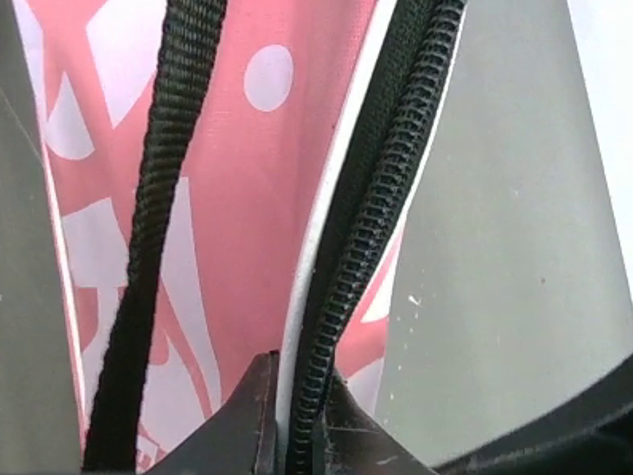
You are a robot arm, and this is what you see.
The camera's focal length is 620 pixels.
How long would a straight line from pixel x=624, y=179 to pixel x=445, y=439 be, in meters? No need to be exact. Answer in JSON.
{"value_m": 0.40}
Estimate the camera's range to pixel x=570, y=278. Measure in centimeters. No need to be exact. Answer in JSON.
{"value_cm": 57}
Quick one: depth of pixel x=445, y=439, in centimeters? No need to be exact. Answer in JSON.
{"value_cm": 43}
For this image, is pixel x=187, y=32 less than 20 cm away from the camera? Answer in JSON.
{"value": true}
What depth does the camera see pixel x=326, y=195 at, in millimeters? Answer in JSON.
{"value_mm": 98}
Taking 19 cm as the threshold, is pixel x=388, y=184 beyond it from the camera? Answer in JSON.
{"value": false}
